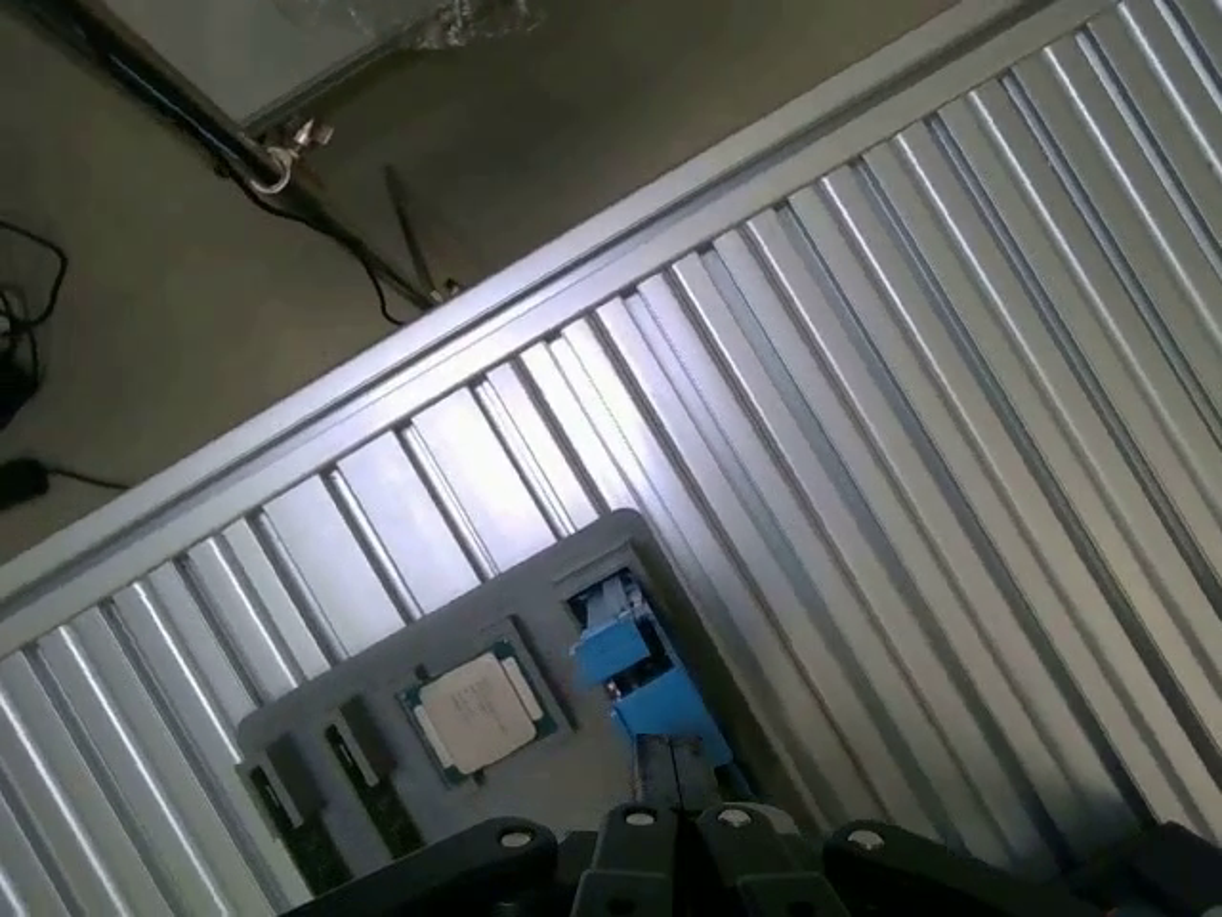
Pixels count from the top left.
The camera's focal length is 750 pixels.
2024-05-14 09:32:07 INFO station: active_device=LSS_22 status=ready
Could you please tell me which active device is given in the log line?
LSS_22
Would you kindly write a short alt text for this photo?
A robot gripper reaches over a grey tray of computer parts on a ridged metal surface.
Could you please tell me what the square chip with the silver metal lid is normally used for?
Processing data in a computer
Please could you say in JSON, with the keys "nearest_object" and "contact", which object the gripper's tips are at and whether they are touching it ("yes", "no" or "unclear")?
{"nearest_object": "blue part in the grey tray", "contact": "unclear"}
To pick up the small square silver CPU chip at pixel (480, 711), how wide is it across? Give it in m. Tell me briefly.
roughly 0.049 metres
